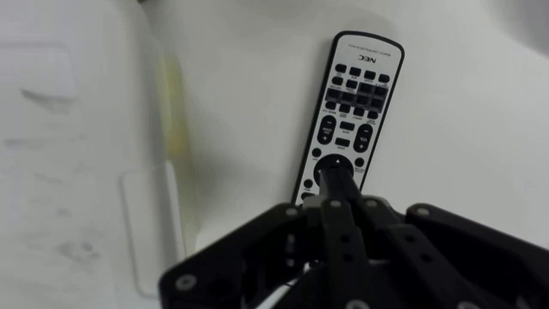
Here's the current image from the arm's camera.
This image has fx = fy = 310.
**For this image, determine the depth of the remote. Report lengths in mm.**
230 millimetres

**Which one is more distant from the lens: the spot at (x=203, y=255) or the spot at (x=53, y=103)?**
the spot at (x=53, y=103)

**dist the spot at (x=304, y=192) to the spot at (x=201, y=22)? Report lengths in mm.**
150 millimetres

